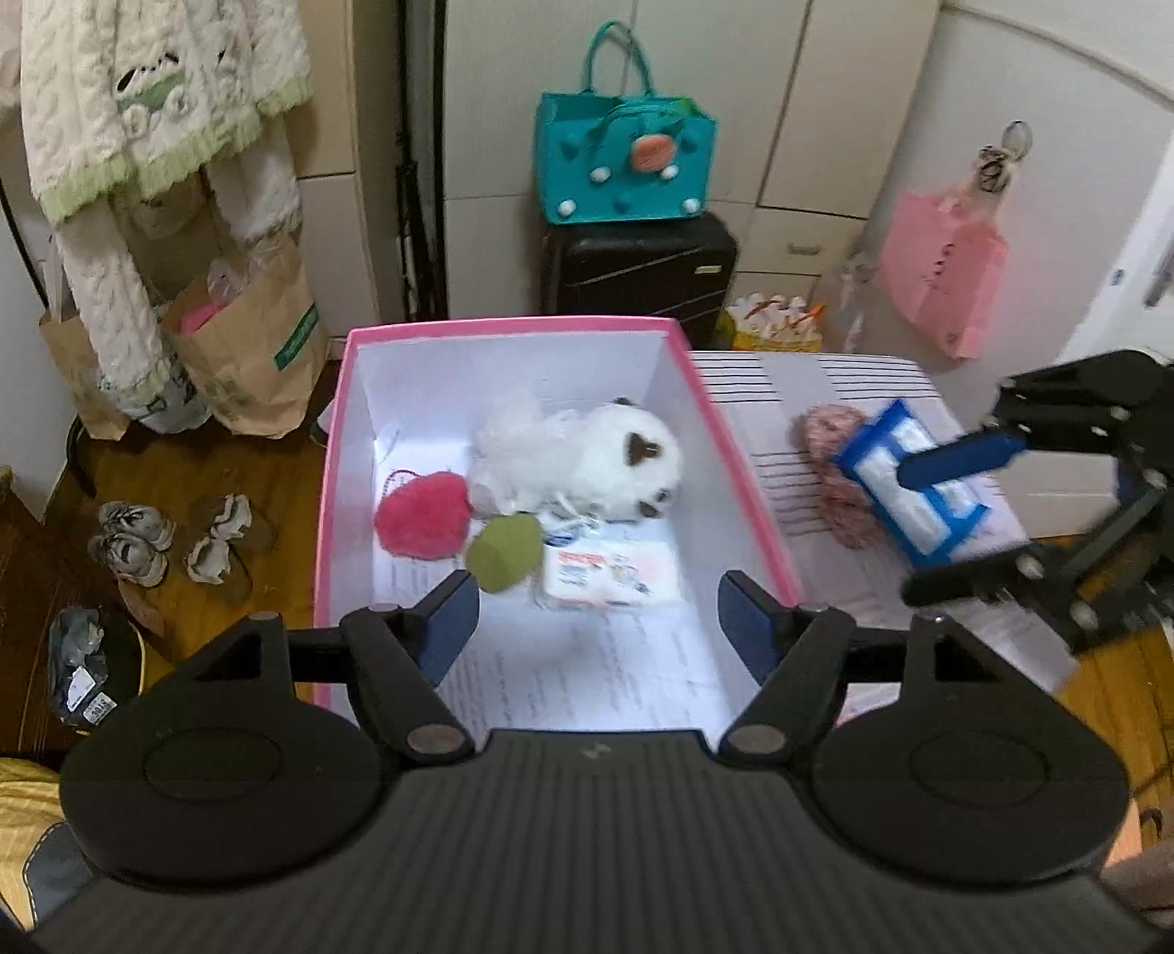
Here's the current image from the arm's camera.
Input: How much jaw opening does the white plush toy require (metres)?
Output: Approx. 0.062 metres.
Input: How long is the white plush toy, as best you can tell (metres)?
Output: Approx. 0.121 metres.
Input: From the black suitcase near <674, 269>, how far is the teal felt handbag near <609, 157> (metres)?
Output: Approx. 0.240 metres.
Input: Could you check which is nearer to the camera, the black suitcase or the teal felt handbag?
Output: The teal felt handbag.
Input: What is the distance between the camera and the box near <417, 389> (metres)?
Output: Approx. 0.344 metres.
